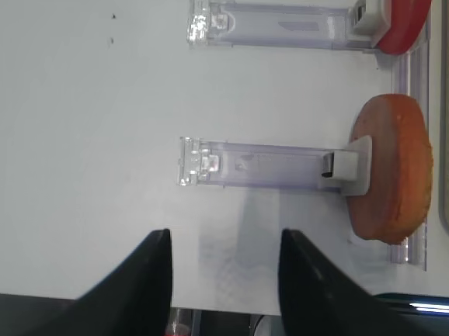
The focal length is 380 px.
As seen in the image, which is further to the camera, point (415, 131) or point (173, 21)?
point (173, 21)

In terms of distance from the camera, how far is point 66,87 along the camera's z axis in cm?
30.3

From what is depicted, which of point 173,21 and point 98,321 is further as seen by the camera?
point 173,21

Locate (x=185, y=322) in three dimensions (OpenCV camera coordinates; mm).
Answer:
(-29, 118, 297)

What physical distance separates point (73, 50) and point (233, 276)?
0.720ft

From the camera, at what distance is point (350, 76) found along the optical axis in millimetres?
301

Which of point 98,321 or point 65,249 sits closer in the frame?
point 98,321

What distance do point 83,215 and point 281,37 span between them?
0.210 m

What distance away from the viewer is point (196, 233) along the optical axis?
29.4 cm

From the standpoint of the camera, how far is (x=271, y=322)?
11.55 inches

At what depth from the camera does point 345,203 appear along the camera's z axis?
293mm

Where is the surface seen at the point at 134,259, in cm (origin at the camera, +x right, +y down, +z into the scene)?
(-2.2, 2.3, 9.6)

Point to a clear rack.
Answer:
(259,162)

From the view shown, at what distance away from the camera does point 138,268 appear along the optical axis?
91mm

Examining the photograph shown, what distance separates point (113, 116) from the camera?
30.1 centimetres

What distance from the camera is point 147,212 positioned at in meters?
0.295

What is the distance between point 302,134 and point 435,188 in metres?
0.108

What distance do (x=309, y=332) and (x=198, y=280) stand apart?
21.3cm
